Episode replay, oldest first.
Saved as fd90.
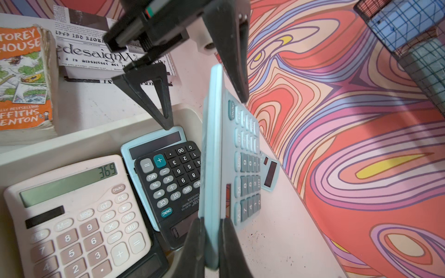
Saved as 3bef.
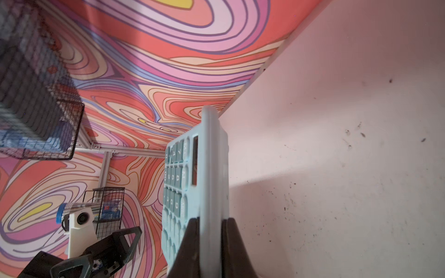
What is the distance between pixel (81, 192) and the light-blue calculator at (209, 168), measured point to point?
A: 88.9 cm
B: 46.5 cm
A
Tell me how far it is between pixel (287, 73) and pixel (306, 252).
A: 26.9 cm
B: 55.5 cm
A
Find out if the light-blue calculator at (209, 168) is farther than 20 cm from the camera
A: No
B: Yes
A
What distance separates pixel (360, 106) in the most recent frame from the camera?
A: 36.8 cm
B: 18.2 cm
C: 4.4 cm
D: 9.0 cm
B
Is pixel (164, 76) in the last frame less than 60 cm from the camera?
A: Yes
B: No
A
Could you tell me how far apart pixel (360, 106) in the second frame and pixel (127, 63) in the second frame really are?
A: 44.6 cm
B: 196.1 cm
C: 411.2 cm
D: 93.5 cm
A
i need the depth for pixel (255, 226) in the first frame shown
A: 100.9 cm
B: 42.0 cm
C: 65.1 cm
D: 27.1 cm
B
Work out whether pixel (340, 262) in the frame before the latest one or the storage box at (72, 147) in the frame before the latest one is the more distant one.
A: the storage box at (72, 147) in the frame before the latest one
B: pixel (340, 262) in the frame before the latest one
B
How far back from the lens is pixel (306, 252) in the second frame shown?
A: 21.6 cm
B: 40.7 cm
A
